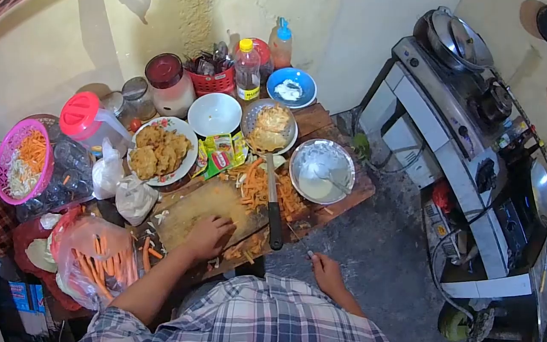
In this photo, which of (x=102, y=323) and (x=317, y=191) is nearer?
(x=102, y=323)

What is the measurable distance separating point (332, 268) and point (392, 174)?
4.396ft

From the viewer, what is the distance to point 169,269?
48.3cm

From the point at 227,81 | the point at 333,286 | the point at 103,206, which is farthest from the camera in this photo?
the point at 227,81

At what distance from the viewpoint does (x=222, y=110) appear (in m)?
0.79

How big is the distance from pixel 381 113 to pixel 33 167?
1841 mm

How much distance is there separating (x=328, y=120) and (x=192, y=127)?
0.42 metres

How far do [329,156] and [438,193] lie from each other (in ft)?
4.21

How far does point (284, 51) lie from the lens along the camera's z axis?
2.586 feet

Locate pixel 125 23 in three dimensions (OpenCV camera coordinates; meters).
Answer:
(-0.367, -0.365, 0.506)

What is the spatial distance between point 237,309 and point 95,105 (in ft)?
1.85

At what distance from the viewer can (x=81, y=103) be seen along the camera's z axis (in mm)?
518

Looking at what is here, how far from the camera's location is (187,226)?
26.21 inches

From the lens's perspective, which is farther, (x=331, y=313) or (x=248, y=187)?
(x=248, y=187)

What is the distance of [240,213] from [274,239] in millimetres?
175

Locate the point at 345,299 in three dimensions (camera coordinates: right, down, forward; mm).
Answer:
(165, 286, 520)

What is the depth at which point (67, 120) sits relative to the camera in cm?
50.3

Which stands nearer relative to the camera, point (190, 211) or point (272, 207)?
point (272, 207)

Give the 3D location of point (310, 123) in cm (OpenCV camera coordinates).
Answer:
(12.1, -15.0, 83.2)

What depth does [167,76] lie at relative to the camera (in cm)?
62.2

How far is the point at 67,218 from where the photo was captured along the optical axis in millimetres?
544

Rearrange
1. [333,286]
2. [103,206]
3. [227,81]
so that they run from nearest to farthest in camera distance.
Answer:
[333,286], [103,206], [227,81]

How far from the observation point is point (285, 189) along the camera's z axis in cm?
72.5
